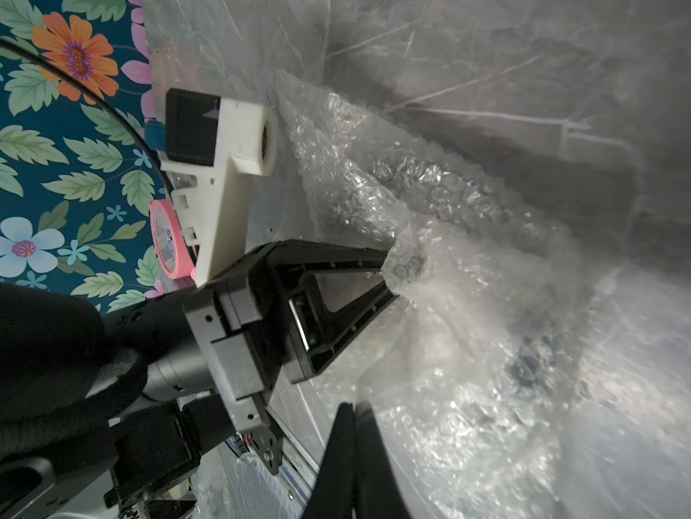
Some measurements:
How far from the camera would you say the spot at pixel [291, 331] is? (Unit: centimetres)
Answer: around 14.9 centimeters
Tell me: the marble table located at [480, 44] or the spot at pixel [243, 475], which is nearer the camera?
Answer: the marble table located at [480, 44]
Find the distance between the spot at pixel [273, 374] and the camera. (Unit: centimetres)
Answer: around 13.9 centimeters
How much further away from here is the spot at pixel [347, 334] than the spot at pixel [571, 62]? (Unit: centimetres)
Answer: around 5.0 centimeters
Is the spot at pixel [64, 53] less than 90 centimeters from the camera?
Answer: yes
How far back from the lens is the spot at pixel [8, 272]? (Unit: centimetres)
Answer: around 44.0 centimeters
